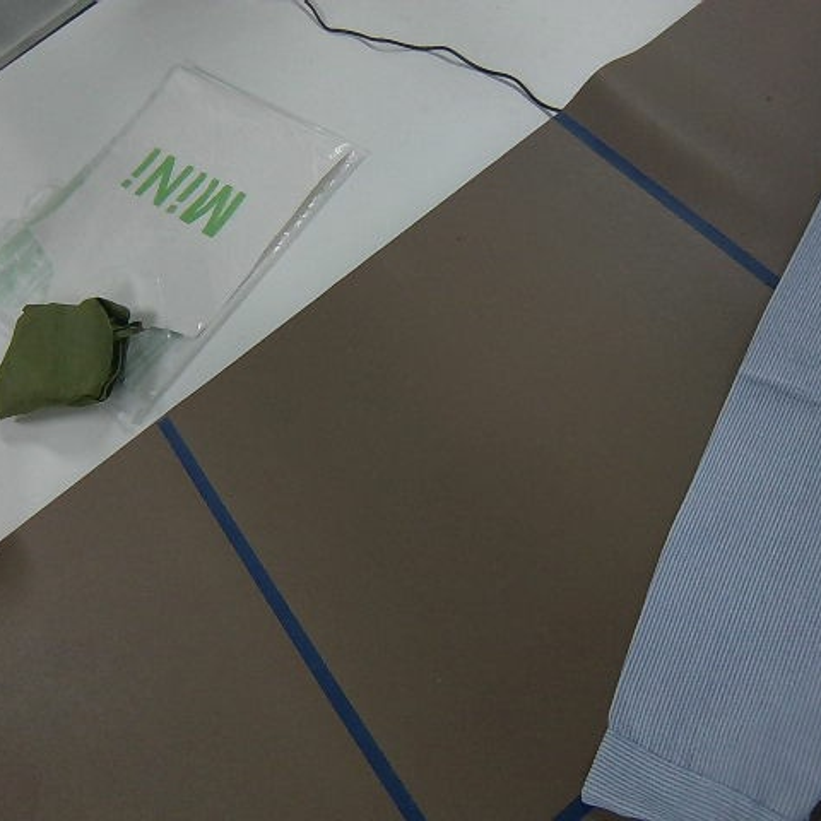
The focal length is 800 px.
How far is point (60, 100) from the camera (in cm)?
95.4
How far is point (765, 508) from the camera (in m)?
0.485
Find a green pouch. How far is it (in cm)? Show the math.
Position in the image: (65, 351)
Edges: (0, 364), (126, 343)
Span in the image = sqrt((126 - 0)^2 + (364 - 343)^2) = 128 px
Real span ≈ 12.5 cm
Depth = focal length * real span / span in the image = 800 * 12.5 / 128 = 78.1 cm
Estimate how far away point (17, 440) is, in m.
0.751
